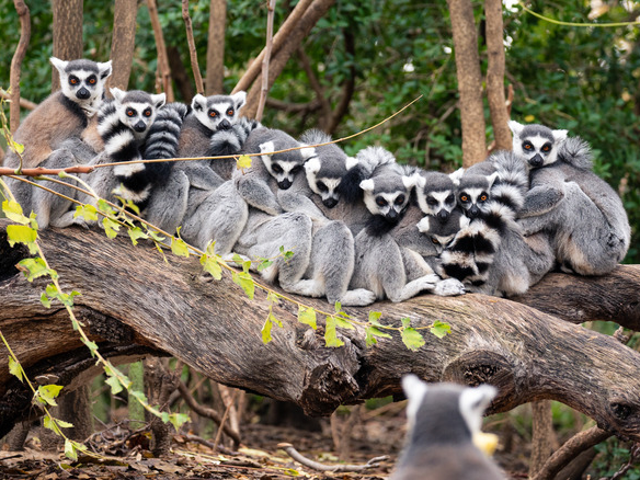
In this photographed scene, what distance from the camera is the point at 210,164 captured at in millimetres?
10040

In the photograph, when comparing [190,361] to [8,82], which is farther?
[8,82]

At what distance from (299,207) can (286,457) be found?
18.9 ft

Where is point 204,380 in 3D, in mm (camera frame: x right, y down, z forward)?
(-1433, 1746, 18002)

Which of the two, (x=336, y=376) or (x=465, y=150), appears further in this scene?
(x=465, y=150)

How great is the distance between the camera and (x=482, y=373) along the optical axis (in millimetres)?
7370

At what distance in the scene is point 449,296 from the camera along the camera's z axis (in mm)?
8671

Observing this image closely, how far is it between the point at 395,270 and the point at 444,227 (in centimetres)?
68

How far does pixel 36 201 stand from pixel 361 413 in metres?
10.5

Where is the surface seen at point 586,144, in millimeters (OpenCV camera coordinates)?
(1972, -709, 10697)

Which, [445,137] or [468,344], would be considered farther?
[445,137]

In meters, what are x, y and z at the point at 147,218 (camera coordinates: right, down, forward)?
(-1.08, -0.13, 9.11)

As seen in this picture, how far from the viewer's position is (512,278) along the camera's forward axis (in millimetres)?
9120

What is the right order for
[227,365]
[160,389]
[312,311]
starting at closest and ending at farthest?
1. [312,311]
2. [227,365]
3. [160,389]

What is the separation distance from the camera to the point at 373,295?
8.83 meters

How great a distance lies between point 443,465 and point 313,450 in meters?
14.1

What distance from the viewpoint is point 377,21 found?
1621 cm

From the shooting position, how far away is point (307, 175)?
9.87 meters

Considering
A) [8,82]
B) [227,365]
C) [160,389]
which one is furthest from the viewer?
[8,82]

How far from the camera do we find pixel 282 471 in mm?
11106

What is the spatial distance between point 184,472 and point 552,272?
2.86 m

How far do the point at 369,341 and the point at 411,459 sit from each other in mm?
2674

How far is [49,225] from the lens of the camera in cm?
869
